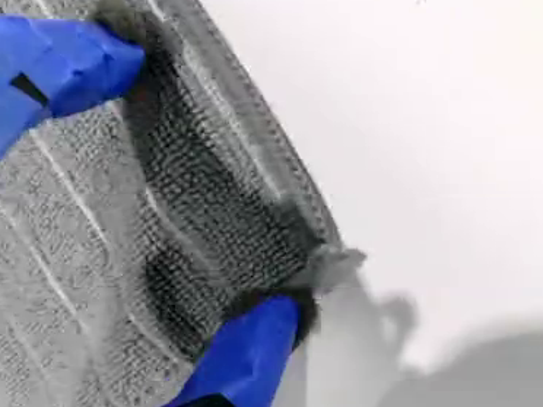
Give me the depth of pixel 381,21. Measure in millimeters. Digits only.
115

Judge whether pixel 181,270 lies more than 75 mm away from the camera. Yes or no?
Yes.

What's the depth to pixel 184,216 (millimeters)? Digits only.
146

How far away from the viewer does pixel 391,149 sit (millimeters)? Digits only.
119

Find the distance between pixel 402,254 and the camera. Measure in millimeters. Digits only.
123

Give me the range from the camera to pixel 294,124. Measure in millimeters. Digits only.
129

Calculate the distance from pixel 294,124 to pixel 181,270. Measure in millimeters. Digits only.
45

What's the z-distance of pixel 470,247 from the camera (millimeters)? Digits only.
114

